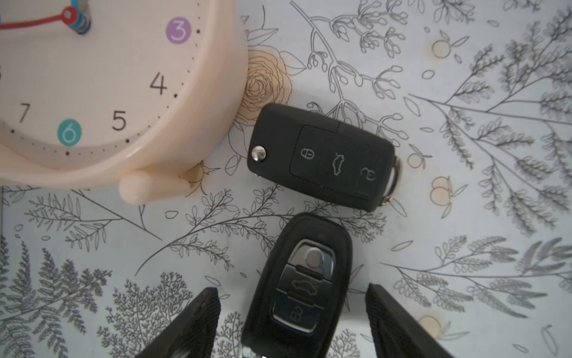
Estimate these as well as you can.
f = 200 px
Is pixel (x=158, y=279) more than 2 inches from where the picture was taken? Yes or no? yes
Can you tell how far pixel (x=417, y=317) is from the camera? about 9.7 centimeters
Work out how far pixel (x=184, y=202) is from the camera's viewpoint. about 10.7 centimeters
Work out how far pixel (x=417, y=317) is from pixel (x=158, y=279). about 13.3 centimeters
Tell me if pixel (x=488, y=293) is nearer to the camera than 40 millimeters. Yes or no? no
